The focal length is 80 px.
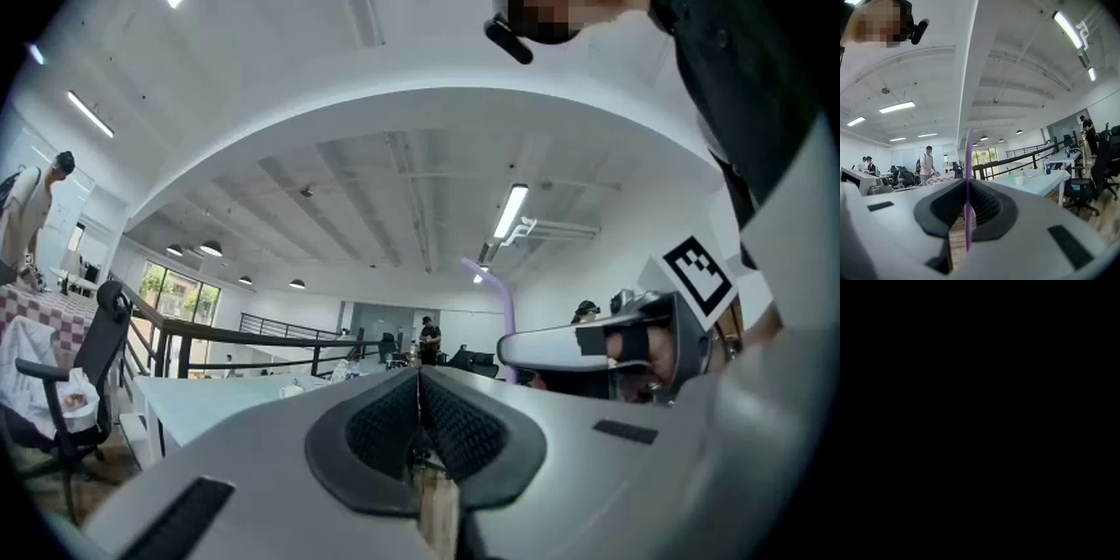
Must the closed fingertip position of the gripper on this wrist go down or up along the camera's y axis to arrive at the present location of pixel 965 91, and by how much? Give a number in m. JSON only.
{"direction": "up", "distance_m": 0.756}

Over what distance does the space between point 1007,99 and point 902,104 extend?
4446 millimetres

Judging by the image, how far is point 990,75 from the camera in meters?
2.331

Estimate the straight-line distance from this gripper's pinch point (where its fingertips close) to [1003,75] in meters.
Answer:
3.315

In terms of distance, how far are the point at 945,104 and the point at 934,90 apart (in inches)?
35.94

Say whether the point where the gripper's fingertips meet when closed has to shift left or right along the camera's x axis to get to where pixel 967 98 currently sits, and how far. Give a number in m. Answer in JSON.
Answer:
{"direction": "left", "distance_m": 0.181}

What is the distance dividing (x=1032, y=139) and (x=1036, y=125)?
1182 millimetres

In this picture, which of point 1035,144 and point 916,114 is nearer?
point 916,114

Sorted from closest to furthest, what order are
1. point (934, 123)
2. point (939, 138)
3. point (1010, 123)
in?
1. point (934, 123)
2. point (939, 138)
3. point (1010, 123)

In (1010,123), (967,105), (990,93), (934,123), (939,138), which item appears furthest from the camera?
(1010,123)

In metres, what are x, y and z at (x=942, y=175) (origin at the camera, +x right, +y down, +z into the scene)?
(-1.009, 0.977, 1.981)

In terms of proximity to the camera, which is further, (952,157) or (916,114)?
(952,157)

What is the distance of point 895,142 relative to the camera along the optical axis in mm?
4168

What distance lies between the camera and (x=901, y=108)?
155.0cm

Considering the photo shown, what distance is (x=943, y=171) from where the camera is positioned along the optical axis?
5.006m

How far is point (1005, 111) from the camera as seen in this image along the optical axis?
521.5cm

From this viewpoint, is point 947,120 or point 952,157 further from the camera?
point 952,157

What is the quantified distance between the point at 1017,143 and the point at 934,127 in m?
7.116

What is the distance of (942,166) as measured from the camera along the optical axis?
509.3 centimetres

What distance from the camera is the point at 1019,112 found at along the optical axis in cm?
574.4

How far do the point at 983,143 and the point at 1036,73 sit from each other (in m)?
6.238

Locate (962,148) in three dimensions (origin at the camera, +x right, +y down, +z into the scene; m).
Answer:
(-1.565, 0.779, 7.367)

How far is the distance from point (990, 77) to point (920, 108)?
3.129 meters

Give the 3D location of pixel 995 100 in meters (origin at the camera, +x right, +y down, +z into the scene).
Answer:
(0.538, -1.303, 2.606)

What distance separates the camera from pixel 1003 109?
4897 millimetres

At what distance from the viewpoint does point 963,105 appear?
1434 millimetres

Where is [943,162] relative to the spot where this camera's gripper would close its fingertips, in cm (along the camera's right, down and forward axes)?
(-243.9, 151.4, 507.8)
